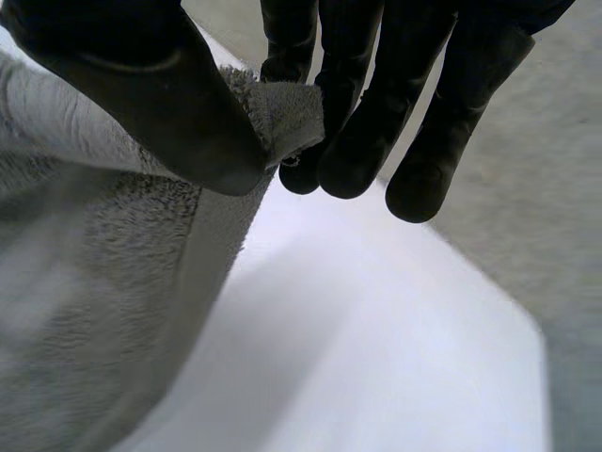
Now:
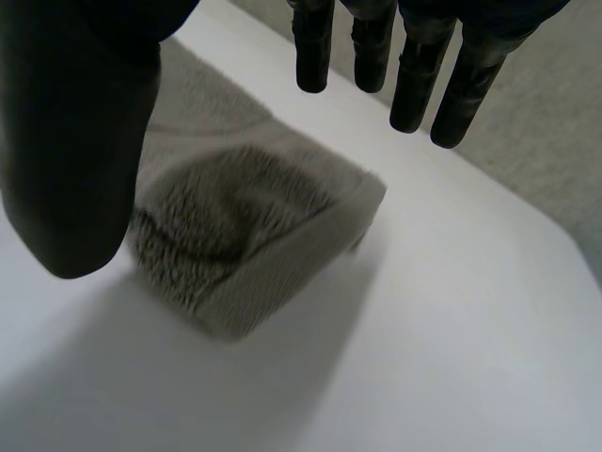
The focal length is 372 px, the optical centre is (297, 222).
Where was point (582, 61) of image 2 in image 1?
[564, 176]
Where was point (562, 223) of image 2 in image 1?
[537, 317]
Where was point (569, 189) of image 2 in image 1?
[545, 288]
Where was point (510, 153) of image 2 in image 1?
[492, 245]
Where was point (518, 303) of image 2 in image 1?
[433, 426]
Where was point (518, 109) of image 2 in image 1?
[502, 207]
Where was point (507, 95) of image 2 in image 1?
[492, 193]
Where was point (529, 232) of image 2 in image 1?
[488, 333]
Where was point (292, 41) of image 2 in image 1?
hidden
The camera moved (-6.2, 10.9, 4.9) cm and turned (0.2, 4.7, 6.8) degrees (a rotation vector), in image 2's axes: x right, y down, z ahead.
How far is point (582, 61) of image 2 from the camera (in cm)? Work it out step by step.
Same point in image 1: (564, 176)
Lens distortion: small
Without the rotation = (564, 176) rotated by (-0.2, -4.7, -6.8) degrees = (513, 152)
Shift in y = 152 − 61 = 91 px
Pixels from centre = 152 − 222 = -70 px
Depth = (focal length × move down − pixels from centre × move ahead) ÷ shift = (372 × 10.9 − (-70) × 4.9) ÷ 91 = (4054.8 − (-343)) ÷ 91 = 4397.8 ÷ 91 = 48.3 cm
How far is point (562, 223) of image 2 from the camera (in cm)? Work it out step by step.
Same point in image 1: (537, 317)
Lens distortion: small
Without the rotation = (537, 317) rotated by (-0.2, -4.7, -6.8) degrees = (505, 288)
Shift in y = 288 − 223 = 65 px
Pixels from centre = 288 − 222 = 66 px
Depth = (focal length × move down − pixels from centre × move ahead) ÷ shift = (372 × 10.9 − 66 × 4.9) ÷ 65 = (4054.8 − 323.4) ÷ 65 = 3731.4 ÷ 65 = 57.4 cm
